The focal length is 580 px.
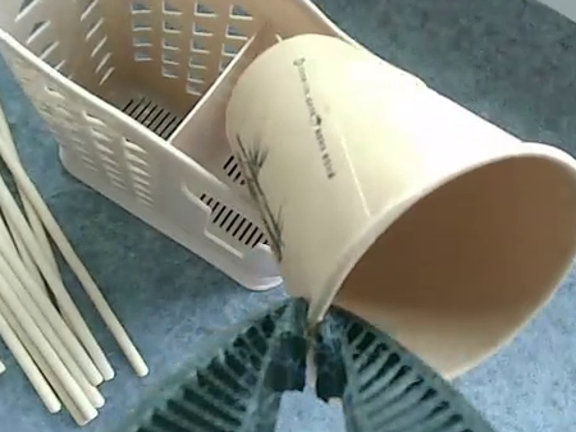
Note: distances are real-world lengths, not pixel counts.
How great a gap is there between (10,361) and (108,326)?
4.7cm

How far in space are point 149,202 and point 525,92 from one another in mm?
282

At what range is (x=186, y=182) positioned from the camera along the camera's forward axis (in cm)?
22.0

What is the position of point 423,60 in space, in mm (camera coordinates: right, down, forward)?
(95, -110, 397)

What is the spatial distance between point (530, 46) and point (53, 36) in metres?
0.33

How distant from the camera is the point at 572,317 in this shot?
1.238ft

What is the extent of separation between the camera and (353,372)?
0.10 m

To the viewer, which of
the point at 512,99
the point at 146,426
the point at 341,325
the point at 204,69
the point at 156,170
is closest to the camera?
the point at 146,426

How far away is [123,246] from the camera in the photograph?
0.33 metres

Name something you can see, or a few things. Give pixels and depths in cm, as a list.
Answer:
- basket [91, 61]: 29.3 cm

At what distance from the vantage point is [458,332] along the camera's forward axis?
0.17m

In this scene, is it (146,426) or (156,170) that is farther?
(156,170)

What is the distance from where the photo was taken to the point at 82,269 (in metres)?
0.32

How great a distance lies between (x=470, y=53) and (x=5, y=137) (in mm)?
304

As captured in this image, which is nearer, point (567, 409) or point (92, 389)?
point (92, 389)

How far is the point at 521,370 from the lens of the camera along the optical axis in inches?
14.21

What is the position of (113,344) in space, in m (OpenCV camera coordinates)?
(-0.091, 0.067, 0.316)

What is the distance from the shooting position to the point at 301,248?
0.13m
